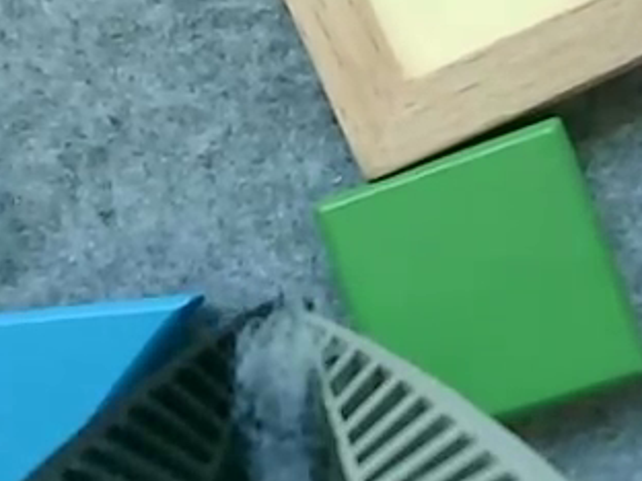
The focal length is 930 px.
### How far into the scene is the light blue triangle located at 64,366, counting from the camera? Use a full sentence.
The distance between the camera and the light blue triangle located at 64,366 comes out to 13.1 cm.

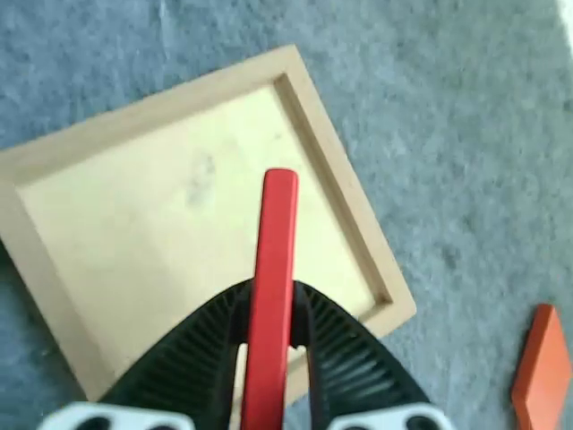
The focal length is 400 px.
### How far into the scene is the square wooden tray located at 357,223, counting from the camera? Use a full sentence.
The distance between the camera and the square wooden tray located at 357,223 comes out to 16.7 cm.

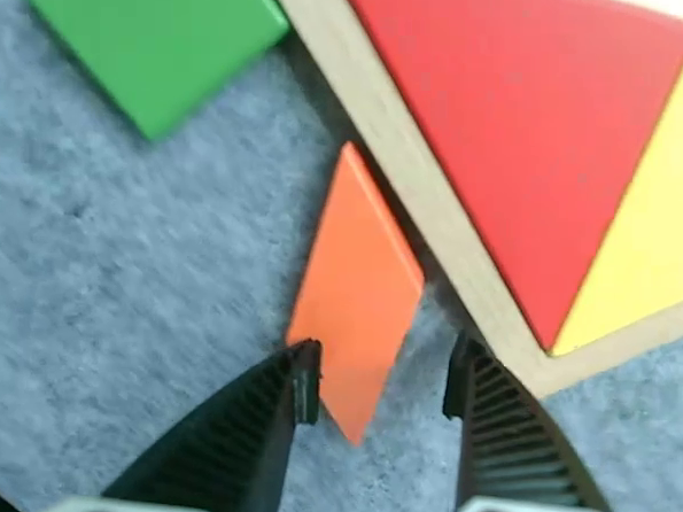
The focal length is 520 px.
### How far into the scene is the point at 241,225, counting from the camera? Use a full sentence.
The distance between the camera and the point at 241,225 comes out to 11.5 cm.

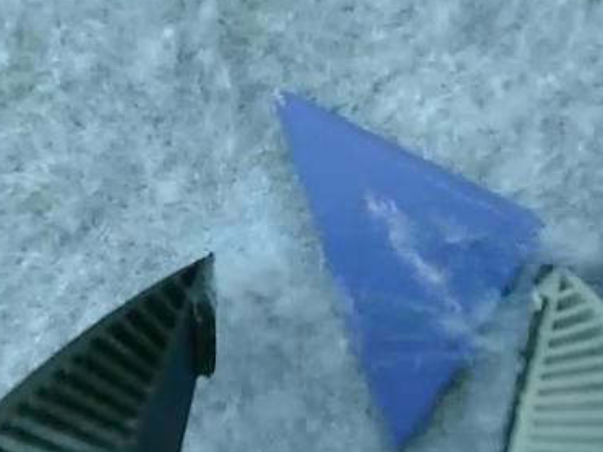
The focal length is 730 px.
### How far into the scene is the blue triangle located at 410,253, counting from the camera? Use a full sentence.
The distance between the camera and the blue triangle located at 410,253 comes out to 13.0 cm.

